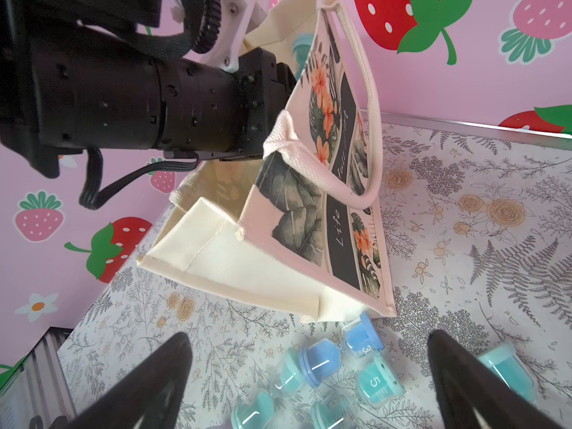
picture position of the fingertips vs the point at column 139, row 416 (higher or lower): higher
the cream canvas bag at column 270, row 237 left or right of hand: left
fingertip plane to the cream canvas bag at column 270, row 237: 44 mm
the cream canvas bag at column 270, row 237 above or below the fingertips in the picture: above
